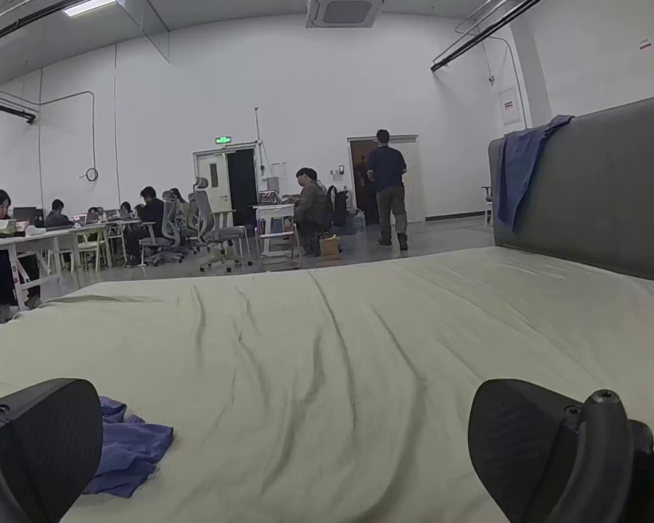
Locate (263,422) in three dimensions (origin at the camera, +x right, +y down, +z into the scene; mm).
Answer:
(-82, 230, 424)

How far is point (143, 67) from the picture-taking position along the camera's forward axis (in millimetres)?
5967

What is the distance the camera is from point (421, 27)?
666.2cm

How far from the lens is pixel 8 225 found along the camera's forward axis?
1.535 meters

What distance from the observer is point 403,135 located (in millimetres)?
7150

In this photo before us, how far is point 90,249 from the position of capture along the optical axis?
4231 mm

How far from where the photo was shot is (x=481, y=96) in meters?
7.187

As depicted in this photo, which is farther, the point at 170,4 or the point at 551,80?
the point at 551,80

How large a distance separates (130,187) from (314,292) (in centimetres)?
723.8

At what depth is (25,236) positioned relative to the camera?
48.16 inches

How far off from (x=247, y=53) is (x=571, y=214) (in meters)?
7.519

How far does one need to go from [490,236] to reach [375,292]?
4.845 m

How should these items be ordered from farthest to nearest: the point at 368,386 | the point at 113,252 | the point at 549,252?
the point at 113,252, the point at 549,252, the point at 368,386

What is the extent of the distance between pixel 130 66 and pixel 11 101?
400.8cm

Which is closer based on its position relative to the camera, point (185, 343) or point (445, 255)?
point (185, 343)

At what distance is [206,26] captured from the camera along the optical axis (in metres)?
6.008

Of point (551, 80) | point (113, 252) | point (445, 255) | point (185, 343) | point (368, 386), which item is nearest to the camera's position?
point (368, 386)

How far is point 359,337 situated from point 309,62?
24.655ft

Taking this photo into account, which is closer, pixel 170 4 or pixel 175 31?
pixel 170 4

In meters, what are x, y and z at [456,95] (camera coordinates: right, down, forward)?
(3.356, -3.998, 7.116)

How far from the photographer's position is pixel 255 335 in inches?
28.69

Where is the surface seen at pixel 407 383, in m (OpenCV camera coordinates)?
(0.133, 0.196, 0.501)

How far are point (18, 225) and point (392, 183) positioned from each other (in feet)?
14.790
